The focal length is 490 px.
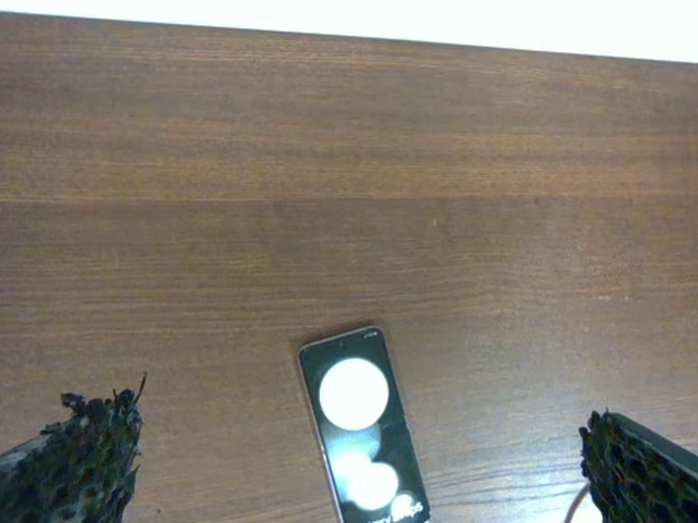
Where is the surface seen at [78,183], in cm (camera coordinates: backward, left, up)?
(-37.4, 20.3, 5.9)

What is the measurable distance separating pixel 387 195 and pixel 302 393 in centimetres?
18.0

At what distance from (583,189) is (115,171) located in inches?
16.37

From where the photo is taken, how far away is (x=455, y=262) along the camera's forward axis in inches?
16.78

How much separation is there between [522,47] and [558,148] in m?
0.106

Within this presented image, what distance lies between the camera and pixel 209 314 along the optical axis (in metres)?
0.380

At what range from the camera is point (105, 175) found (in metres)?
0.378

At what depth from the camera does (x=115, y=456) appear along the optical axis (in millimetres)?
90

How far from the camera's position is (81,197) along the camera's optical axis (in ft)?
1.223

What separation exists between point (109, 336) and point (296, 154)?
201 millimetres

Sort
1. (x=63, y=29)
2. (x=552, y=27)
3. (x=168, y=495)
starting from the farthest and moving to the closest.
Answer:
(x=552, y=27)
(x=63, y=29)
(x=168, y=495)

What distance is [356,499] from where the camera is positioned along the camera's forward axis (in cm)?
38.0

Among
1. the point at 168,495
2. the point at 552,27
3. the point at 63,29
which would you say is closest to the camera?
the point at 168,495

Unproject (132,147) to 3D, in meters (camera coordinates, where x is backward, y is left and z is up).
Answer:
(-0.384, 0.168, 0.089)

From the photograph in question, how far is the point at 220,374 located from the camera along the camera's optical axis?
37.6 centimetres

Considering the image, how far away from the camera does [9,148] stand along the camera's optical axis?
14.45 inches

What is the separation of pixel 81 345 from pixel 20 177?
0.133 metres

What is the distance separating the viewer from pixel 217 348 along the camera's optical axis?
0.378 meters

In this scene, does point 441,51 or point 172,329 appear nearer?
point 172,329

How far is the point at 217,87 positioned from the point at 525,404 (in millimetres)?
378

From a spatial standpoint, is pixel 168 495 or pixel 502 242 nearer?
pixel 168 495

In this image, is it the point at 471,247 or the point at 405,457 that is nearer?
the point at 405,457

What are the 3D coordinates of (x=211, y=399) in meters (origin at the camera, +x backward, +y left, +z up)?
(-0.372, 0.104, -0.105)
